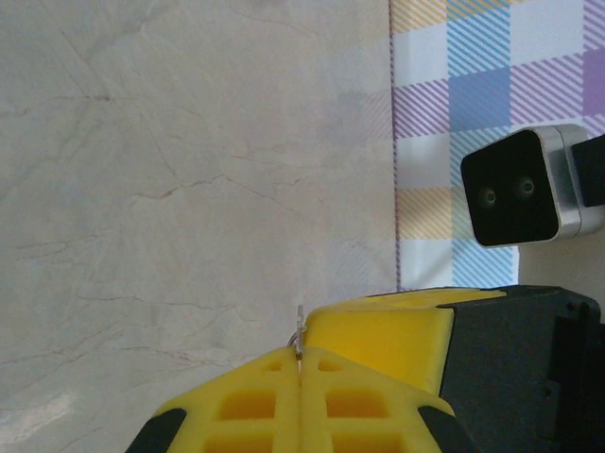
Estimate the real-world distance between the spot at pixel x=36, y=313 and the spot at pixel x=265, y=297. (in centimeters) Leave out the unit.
15.6
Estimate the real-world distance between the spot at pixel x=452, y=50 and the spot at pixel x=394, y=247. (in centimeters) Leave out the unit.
33.1
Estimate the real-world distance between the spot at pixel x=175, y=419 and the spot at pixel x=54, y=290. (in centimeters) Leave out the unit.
11.7
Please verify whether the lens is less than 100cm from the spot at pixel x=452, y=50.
yes
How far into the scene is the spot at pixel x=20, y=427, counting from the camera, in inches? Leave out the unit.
5.4
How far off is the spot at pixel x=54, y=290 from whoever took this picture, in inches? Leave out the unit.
5.8
